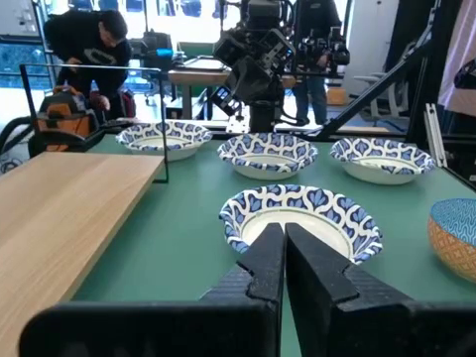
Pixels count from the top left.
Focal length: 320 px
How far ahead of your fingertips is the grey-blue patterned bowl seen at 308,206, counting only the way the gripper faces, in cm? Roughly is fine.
~31 centimetres
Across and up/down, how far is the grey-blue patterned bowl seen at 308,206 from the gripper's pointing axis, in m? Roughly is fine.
right 0.06 metres / down 0.13 metres
